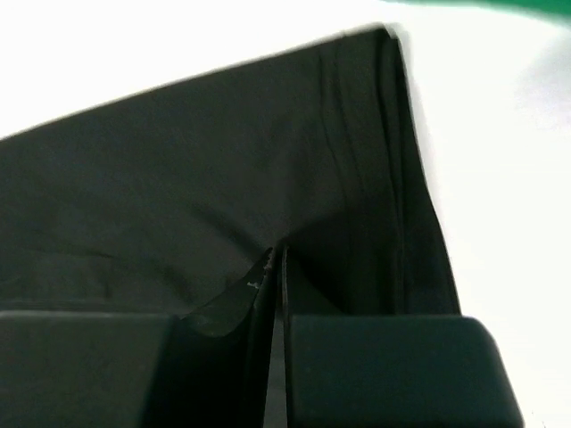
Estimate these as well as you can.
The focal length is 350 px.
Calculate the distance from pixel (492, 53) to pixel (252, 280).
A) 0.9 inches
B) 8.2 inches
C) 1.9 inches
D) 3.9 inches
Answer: D) 3.9 inches
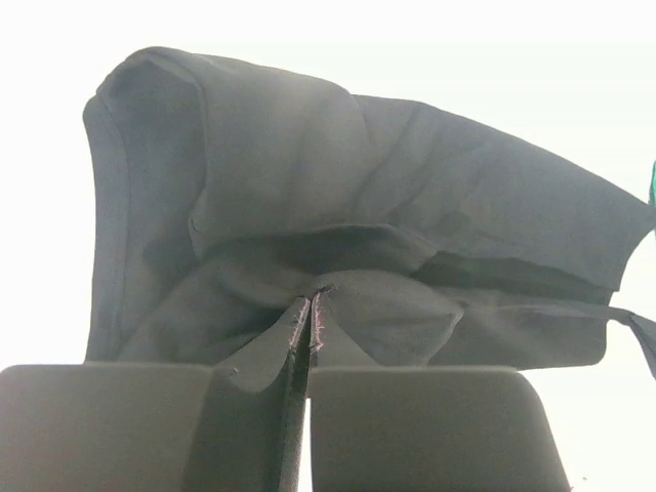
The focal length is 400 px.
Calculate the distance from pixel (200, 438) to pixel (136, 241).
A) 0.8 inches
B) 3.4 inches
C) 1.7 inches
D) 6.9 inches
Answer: D) 6.9 inches
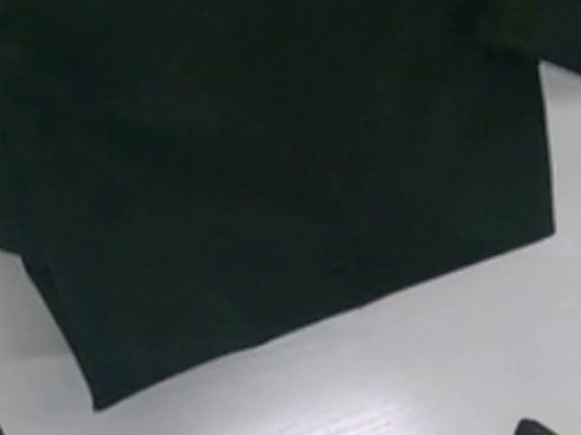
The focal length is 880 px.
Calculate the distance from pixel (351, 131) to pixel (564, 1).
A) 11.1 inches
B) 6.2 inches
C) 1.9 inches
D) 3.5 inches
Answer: D) 3.5 inches
